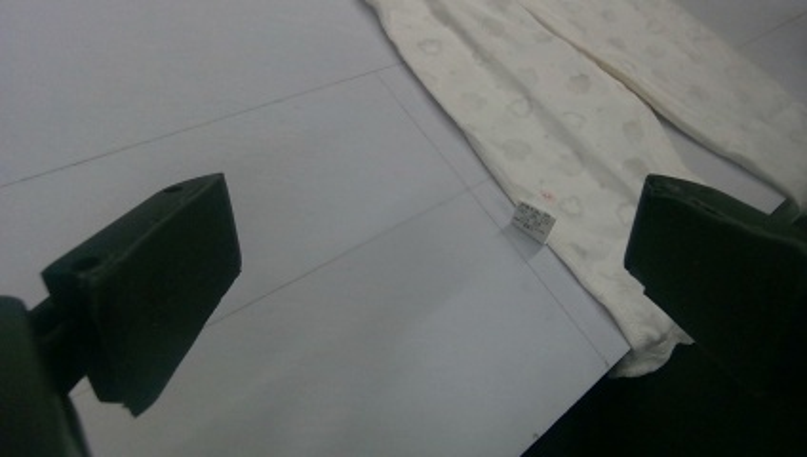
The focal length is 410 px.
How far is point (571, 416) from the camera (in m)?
0.173
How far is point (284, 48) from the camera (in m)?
0.237
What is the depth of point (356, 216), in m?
0.195
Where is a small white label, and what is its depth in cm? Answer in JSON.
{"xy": [531, 221], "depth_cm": 20.2}
